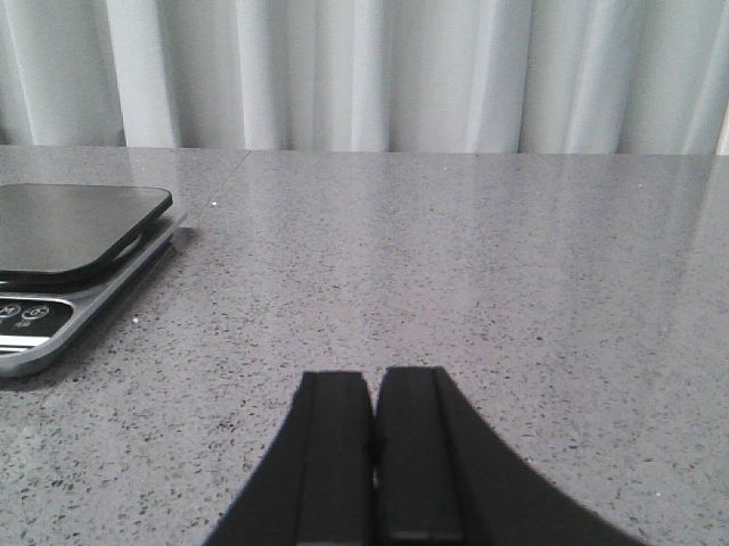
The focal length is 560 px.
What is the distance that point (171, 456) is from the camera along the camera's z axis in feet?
0.737

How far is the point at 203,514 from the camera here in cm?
20.0

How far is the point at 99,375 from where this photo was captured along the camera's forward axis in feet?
0.893

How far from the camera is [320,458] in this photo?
80 mm

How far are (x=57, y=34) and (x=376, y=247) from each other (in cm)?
50.1

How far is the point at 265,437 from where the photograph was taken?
0.771 feet

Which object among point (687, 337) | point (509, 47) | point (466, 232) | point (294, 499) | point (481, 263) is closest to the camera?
point (294, 499)

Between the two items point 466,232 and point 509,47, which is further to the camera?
point 509,47

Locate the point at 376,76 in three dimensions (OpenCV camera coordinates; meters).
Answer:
(0.018, -0.213, 0.652)

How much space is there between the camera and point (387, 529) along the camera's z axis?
0.070 m

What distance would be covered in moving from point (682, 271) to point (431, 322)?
0.193 metres

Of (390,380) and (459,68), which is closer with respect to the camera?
(390,380)

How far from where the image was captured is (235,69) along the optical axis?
2.218ft

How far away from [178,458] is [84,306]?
0.112 meters

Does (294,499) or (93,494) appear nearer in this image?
(294,499)

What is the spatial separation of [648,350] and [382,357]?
0.461 ft

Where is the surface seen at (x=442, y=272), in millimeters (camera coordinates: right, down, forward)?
(55, 8, 380)

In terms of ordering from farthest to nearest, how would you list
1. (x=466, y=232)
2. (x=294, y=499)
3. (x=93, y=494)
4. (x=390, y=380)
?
(x=466, y=232)
(x=93, y=494)
(x=390, y=380)
(x=294, y=499)

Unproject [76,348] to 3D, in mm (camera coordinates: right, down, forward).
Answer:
(-147, 46, 293)

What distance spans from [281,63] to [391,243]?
1.132 ft

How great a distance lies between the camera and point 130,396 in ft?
0.847

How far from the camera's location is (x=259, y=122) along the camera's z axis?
0.680m

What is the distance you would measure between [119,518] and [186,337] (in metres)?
0.116
